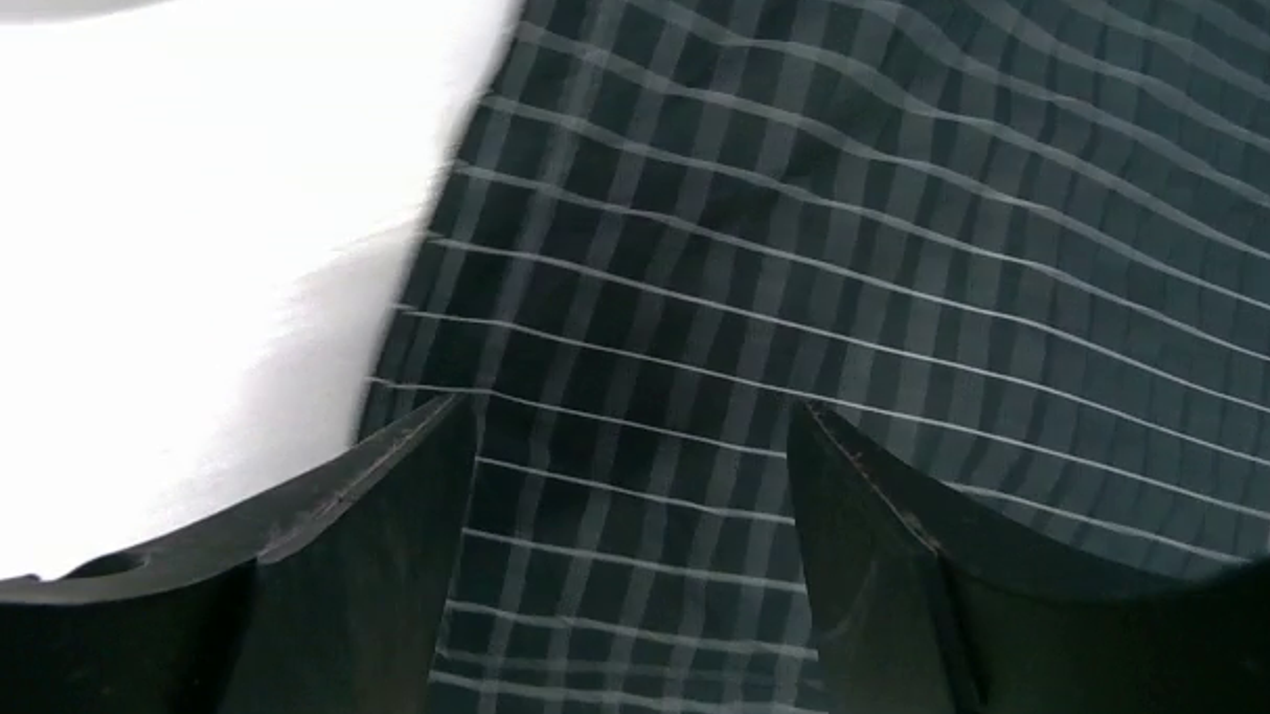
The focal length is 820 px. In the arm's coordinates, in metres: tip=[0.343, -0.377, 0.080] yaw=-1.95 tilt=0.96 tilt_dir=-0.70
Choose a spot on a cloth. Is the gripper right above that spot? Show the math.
Cloth: pixel (923, 120)
Going straight down, the gripper lands at: (551, 395)
Error right in the image ≈ 0.104 m
Error up in the image ≈ 0.075 m
Image right, in the arm's axes = (cos(yaw), sin(yaw)) = (cos(-1.95), sin(-1.95)) = (-0.370, -0.929)
Image up, in the arm's axes = (-sin(yaw), cos(yaw)) = (0.929, -0.370)
Move = error right · image right + error up · image up = 0.104 · (-0.370, -0.929) + 0.075 · (0.929, -0.370) = (0.031, -0.124) m
Goal = tip + move = (0.343, -0.377) + (0.031, -0.124) = (0.374, -0.501) m
Distance to move = √(0.031² + (-0.124)²) = 0.128 m
Lined up (within 0.02 m)? 0.128 ≥ 0.02, so no
